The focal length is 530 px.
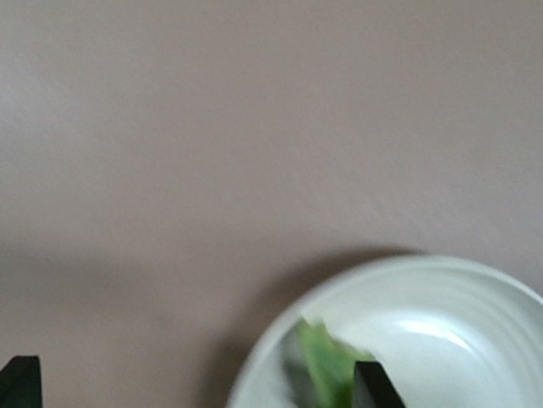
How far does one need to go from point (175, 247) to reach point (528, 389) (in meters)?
0.202

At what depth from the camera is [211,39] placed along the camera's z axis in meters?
0.270

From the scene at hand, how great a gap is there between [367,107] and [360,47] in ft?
0.105

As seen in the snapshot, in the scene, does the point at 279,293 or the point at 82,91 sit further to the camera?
the point at 279,293

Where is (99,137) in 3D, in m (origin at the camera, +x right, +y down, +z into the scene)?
(-0.088, -0.034, 0.263)

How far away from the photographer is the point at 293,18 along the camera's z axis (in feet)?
0.906

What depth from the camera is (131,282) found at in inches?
10.57

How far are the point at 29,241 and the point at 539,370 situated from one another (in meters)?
0.274

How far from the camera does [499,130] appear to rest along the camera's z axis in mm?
297

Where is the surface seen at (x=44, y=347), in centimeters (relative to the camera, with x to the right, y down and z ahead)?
(-11.5, 7.3, 26.3)

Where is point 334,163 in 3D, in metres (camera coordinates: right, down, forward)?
(0.033, -0.021, 0.283)

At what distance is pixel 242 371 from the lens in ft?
0.918

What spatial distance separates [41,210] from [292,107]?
13.9 cm

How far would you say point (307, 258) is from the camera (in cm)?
28.3

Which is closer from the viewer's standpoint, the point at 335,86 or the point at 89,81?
the point at 89,81

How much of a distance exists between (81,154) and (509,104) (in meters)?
0.231

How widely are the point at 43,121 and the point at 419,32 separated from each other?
0.665 ft

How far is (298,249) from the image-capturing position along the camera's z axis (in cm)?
28.2

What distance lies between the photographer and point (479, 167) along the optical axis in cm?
29.6

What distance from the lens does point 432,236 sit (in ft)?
0.961
